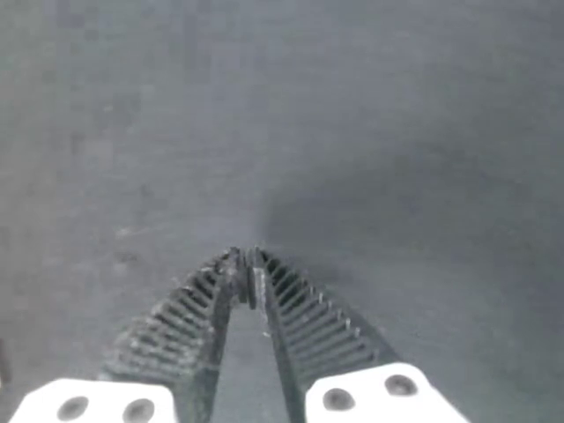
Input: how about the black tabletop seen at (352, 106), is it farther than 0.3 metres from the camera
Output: nope
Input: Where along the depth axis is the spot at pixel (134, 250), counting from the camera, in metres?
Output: approx. 0.142 metres
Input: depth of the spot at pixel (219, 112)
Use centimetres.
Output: approx. 13.2 centimetres
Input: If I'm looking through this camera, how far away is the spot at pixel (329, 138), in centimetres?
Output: approx. 13.4 centimetres
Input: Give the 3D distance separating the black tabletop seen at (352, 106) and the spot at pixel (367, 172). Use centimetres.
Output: approx. 2.3 centimetres
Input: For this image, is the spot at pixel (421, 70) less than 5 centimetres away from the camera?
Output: nope
